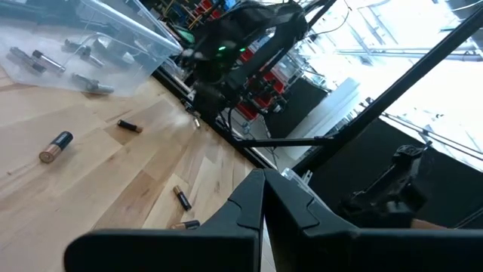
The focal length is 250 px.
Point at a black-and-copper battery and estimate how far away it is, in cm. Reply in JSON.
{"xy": [54, 148], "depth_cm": 27.0}
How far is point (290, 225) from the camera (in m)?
0.068
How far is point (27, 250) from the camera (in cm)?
19.6
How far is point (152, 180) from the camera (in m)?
0.378
